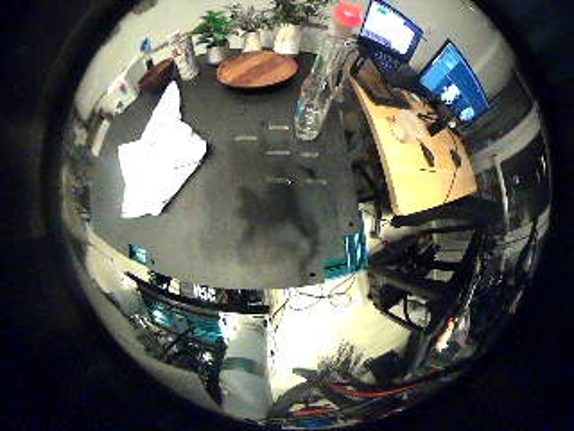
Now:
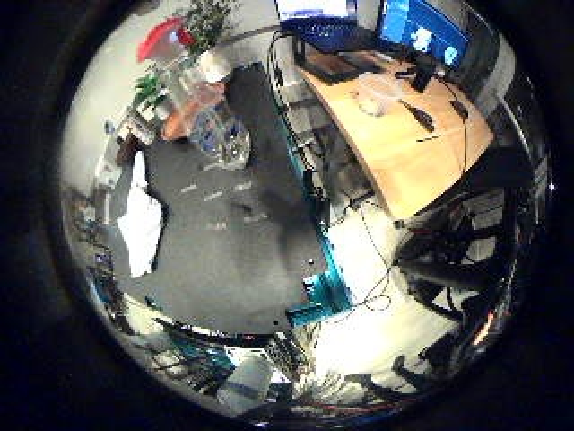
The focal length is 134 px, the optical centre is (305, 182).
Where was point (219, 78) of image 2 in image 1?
[287, 52]
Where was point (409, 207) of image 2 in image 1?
[408, 208]
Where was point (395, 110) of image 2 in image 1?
[413, 142]
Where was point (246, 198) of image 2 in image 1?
[311, 164]
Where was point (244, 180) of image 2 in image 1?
[312, 150]
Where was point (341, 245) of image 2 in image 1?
hidden
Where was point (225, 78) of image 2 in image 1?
[292, 55]
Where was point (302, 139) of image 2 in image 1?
hidden
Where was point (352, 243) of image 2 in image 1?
hidden
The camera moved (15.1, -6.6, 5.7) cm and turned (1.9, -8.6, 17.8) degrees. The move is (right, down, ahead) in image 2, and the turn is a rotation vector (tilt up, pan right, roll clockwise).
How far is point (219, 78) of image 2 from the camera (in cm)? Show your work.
Same point in image 1: (287, 52)
Lens distortion: too large to triangulate
Depth by eye ≈ 34.7 cm
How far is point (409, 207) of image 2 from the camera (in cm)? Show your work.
Same point in image 1: (408, 208)
Lens distortion: too large to triangulate
Depth by eye ≈ 22.3 cm
